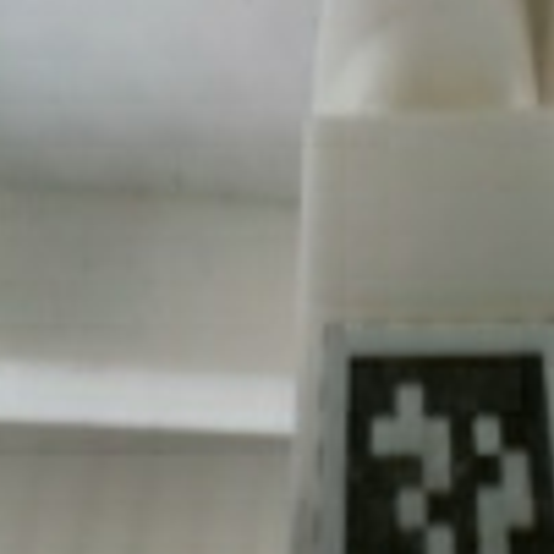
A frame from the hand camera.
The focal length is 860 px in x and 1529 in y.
(1) Going by depth from the camera, is the point at (370, 19) the nearer one relative to the point at (150, 392)?
Solution: Yep
(2) How far does the camera sit from the point at (172, 128)? Give it in inches. Leave out the unit.
Solution: 6.0
(3) Please determine whether the point at (326, 30) is closer to the camera than the point at (139, 227).
Solution: Yep
(4) What distance separates the point at (85, 145) from the camera? Give it in inches. Leave out the unit.
Solution: 6.1
